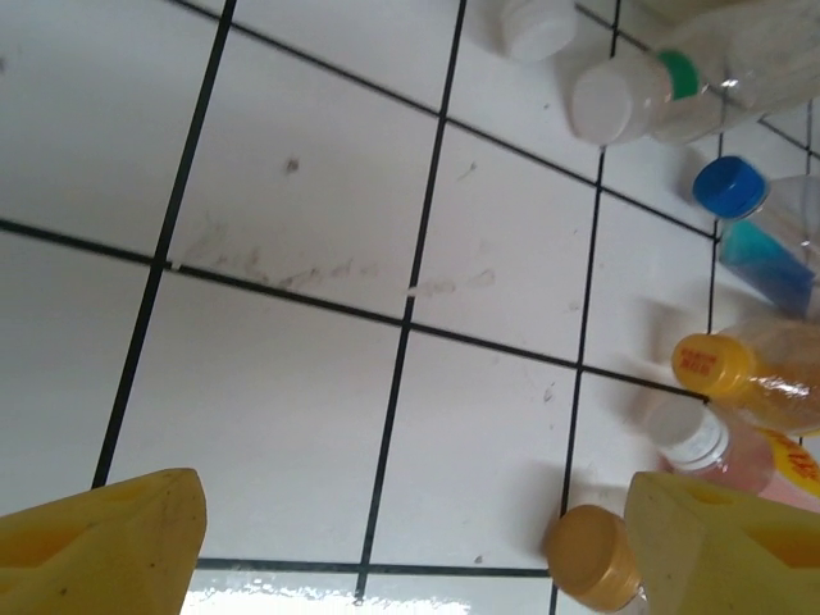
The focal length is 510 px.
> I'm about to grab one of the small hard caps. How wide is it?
roughly 0.036 m
